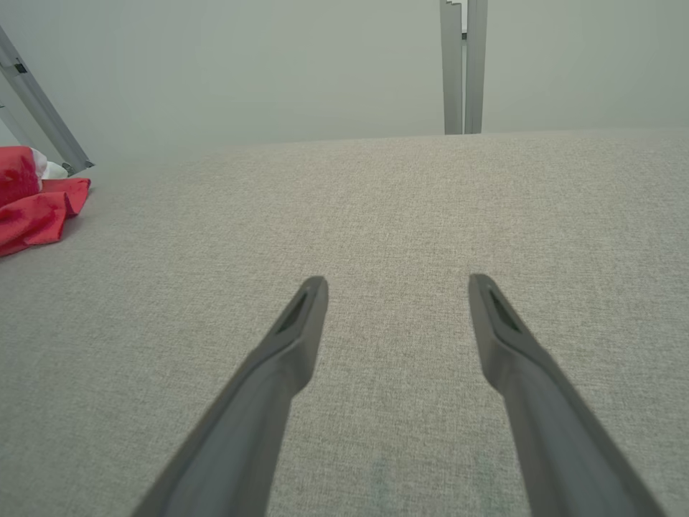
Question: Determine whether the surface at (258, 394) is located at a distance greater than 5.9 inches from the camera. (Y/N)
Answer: N

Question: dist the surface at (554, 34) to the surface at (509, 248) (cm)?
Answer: around 54.2 centimeters

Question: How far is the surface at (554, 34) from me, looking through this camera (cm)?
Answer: around 55.3 centimeters

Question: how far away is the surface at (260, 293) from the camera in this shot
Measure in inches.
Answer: around 10.3 inches

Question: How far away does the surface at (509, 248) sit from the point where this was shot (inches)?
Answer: around 9.4 inches

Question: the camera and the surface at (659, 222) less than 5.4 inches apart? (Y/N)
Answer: N

